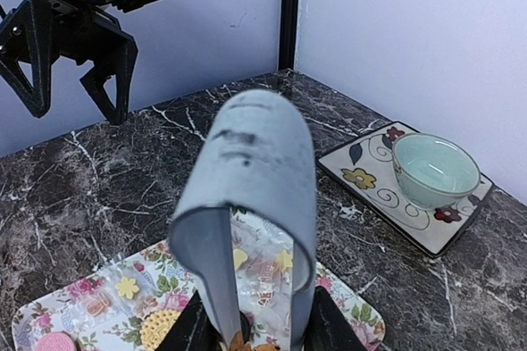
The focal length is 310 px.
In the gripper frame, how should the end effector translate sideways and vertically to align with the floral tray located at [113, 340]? The alignment correction needed for the floral tray located at [113, 340] in the gripper's own frame is 0.129 m left and 0.158 m down.
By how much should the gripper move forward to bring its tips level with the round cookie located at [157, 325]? Around 0.070 m forward.
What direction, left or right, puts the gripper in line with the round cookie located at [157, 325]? It's left for the round cookie located at [157, 325].
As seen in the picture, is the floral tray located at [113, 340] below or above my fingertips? In the picture, the floral tray located at [113, 340] is below the fingertips.
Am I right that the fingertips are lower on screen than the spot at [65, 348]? No.
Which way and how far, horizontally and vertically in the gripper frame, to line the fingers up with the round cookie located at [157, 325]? It's 0.087 m left and 0.145 m down in the gripper's frame.
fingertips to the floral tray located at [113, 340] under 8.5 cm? No.
